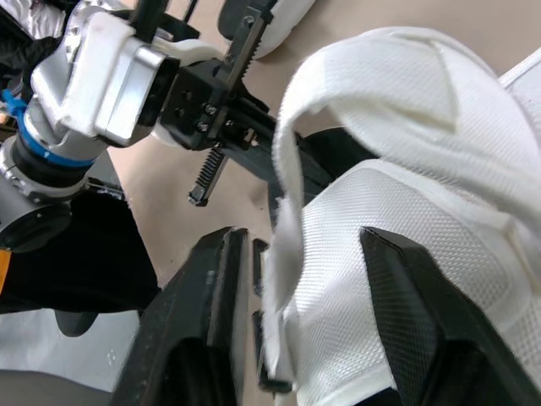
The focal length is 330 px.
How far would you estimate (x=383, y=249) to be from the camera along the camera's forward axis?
8.3cm

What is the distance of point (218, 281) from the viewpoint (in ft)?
0.217

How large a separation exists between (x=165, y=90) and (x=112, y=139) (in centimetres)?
3.5

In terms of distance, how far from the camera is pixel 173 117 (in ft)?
0.563

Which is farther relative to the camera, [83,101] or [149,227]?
[149,227]

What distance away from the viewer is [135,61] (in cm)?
12.8

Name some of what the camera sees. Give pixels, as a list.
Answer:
- white strap (355, 109)

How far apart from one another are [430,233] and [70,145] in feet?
0.816

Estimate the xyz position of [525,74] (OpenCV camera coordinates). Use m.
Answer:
(0.116, -0.060, 0.149)

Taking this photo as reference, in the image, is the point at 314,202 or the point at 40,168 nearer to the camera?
the point at 314,202

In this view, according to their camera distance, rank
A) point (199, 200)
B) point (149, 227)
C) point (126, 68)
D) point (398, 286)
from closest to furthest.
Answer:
point (398, 286) < point (126, 68) < point (199, 200) < point (149, 227)

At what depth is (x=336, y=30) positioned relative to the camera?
24.7cm

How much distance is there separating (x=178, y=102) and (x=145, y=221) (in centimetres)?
20.6

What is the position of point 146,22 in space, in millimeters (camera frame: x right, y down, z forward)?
(-50, -75, 135)

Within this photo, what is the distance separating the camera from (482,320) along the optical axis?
2.47 inches

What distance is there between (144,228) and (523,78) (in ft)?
1.059

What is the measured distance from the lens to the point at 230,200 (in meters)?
0.273

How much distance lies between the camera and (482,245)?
0.095 meters
